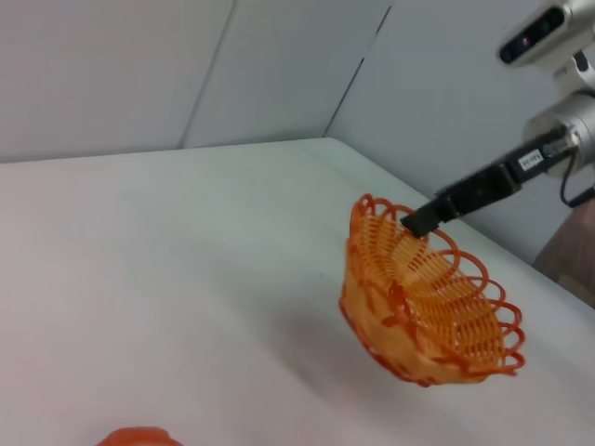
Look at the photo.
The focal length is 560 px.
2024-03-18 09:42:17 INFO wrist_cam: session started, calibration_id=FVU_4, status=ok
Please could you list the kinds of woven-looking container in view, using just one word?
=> Basket
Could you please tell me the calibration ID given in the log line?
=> The calibration ID is FVU_4.
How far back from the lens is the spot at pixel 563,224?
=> about 0.824 m
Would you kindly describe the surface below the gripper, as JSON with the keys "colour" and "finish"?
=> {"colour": "white", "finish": "smooth"}
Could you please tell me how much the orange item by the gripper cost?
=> I'm sorry, but the price can't be told from this photo.
